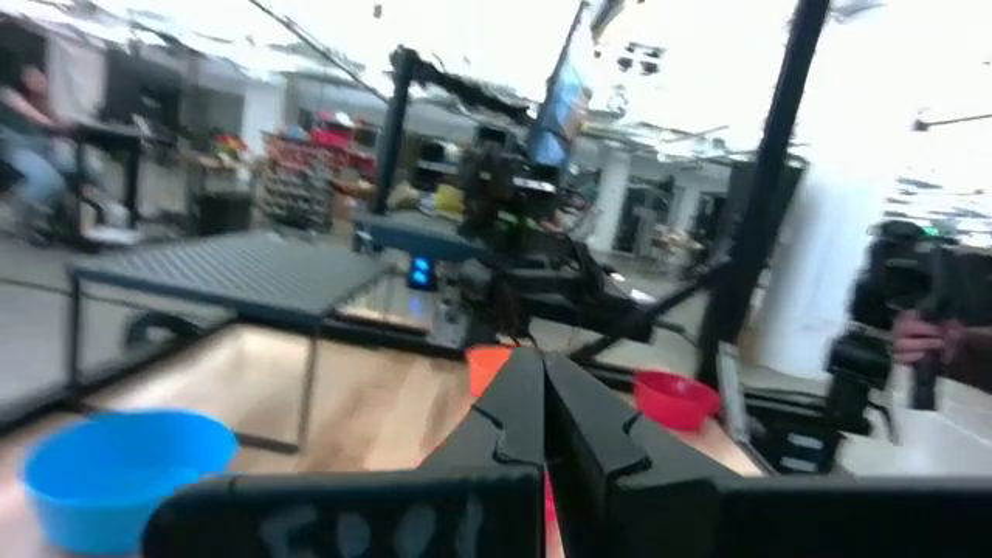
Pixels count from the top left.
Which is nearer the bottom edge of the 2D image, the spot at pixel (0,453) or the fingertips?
The spot at pixel (0,453).

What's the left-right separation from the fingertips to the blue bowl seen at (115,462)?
Left: 285 mm.

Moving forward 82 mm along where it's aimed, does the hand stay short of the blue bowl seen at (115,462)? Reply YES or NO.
YES.

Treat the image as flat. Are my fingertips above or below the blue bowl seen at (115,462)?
Above.

